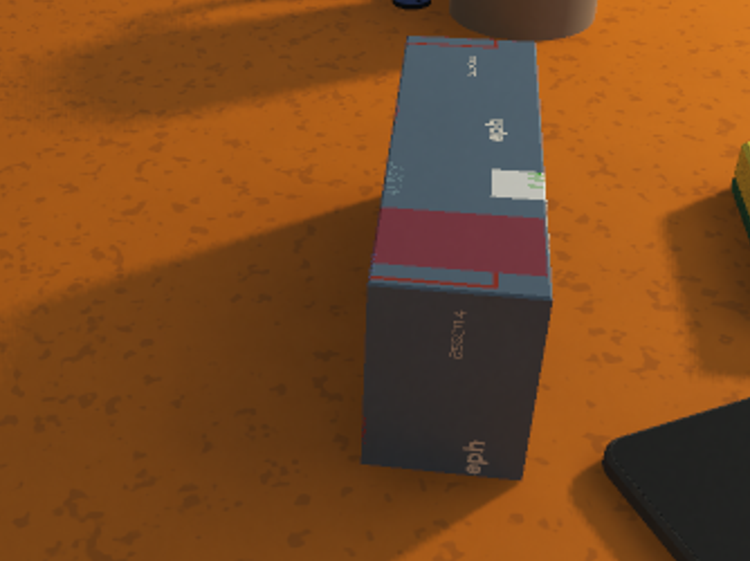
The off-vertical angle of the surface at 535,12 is 0 degrees.
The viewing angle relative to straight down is 53 degrees.
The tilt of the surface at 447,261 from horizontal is 0 degrees.
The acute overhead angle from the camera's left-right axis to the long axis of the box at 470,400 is 85 degrees.
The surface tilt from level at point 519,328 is 90 degrees.
